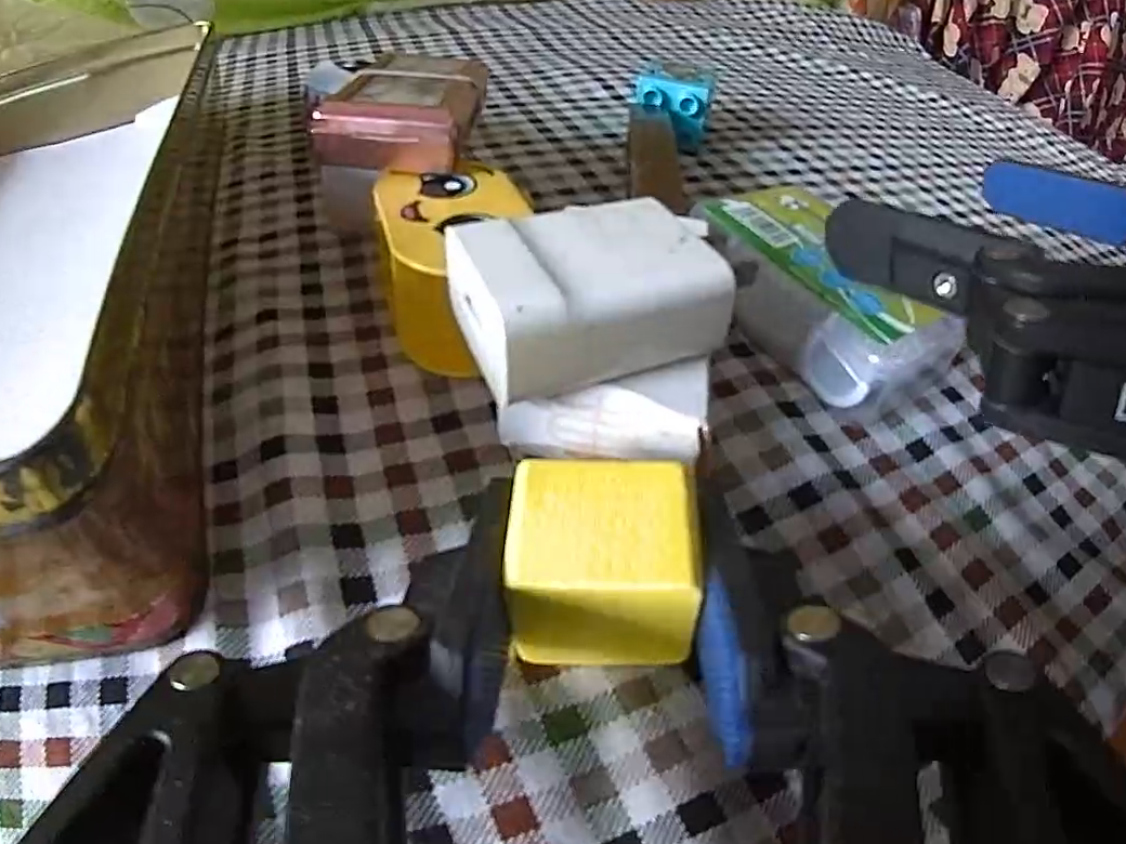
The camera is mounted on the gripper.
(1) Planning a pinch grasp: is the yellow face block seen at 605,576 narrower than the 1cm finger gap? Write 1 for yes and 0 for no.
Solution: 0
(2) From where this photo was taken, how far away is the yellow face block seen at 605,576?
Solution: 9.2cm.
